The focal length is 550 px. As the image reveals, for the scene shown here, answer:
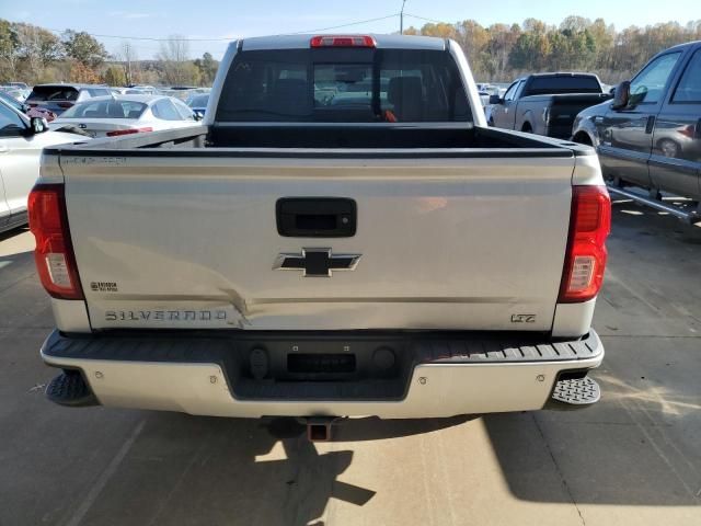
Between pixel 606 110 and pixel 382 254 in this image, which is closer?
pixel 382 254

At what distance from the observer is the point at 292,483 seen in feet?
9.05

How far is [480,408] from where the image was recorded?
2.32m

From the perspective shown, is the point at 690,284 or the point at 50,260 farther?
the point at 690,284

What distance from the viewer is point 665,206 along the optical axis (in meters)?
6.46

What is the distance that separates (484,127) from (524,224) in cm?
183

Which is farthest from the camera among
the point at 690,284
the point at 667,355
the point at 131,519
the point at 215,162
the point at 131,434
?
the point at 690,284

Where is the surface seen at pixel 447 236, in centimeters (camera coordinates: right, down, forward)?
(37, -10, 214)

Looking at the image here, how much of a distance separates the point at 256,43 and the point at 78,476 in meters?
3.15

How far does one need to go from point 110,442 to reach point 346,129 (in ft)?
8.33

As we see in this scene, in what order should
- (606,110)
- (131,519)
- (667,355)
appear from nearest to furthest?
(131,519) → (667,355) → (606,110)

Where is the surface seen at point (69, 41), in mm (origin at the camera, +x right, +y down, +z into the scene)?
(-33168, -26185, 65312)

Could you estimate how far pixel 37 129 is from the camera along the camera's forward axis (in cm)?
681

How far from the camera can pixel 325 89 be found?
422 centimetres

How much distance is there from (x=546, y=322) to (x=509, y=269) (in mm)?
297

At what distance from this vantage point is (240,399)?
223 cm

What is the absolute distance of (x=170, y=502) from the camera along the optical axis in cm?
264

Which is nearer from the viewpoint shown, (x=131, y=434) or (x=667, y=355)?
(x=131, y=434)

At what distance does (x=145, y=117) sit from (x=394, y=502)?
9.37 meters

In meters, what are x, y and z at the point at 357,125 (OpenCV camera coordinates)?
(0.05, -1.00, 4.03)

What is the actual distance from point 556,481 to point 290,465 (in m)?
1.35

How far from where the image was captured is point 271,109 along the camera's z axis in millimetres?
4188

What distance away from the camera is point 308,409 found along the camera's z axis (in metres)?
2.25
